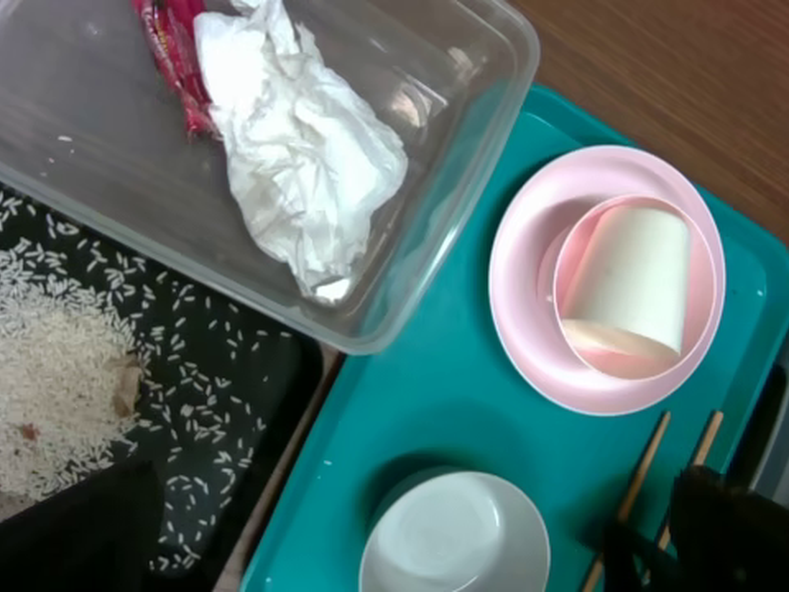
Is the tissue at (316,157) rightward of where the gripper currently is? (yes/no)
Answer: no
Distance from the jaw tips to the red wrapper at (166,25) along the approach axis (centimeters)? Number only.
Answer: 23.7
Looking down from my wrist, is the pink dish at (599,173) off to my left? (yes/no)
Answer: no
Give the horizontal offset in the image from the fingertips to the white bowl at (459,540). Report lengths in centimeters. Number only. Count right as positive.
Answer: +2.8
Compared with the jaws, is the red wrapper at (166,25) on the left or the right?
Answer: left
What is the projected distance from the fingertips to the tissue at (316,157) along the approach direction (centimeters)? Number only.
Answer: 23.0
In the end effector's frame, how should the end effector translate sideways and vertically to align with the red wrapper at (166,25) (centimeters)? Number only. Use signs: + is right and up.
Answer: -13.1, +7.8
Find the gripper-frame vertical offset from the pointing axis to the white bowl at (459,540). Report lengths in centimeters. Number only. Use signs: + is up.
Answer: -24.0
